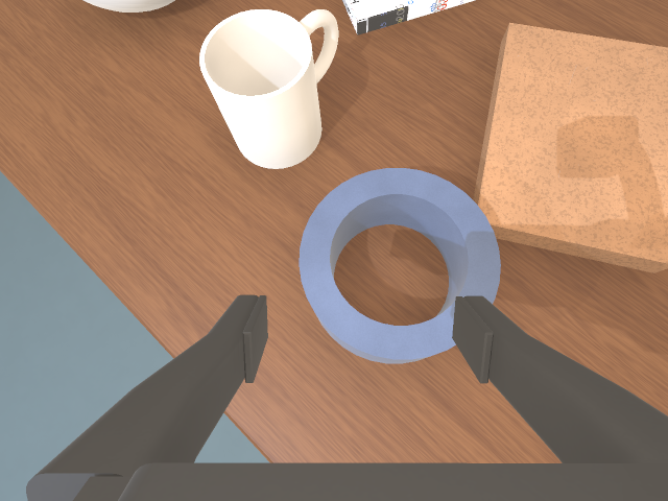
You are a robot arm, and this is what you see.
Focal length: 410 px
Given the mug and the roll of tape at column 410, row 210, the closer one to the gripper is the roll of tape.
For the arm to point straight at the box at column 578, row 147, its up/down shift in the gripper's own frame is 2.1 inches up.
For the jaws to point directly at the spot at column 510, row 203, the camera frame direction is up.
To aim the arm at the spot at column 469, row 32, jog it 4.0 inches to the right and 5.6 inches up.
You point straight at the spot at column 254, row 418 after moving 2.2 inches to the left and 4.2 inches down.
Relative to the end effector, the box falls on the right.
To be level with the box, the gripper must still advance 6.1 inches.
